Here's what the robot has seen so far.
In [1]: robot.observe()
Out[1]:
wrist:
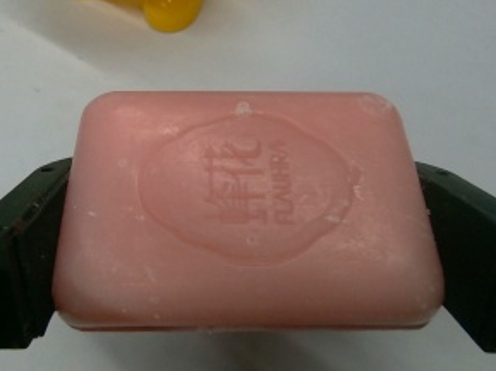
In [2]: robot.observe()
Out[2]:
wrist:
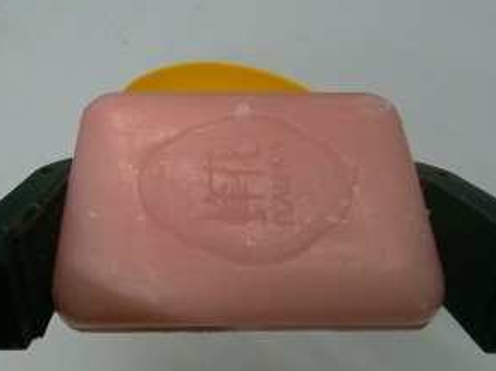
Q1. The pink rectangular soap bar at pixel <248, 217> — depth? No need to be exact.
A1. Approximately 3 inches.

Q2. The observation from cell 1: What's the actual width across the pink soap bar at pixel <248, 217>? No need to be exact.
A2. 2 inches or so.

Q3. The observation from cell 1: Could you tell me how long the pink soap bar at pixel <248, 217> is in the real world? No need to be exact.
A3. My estimate is 3 inches.

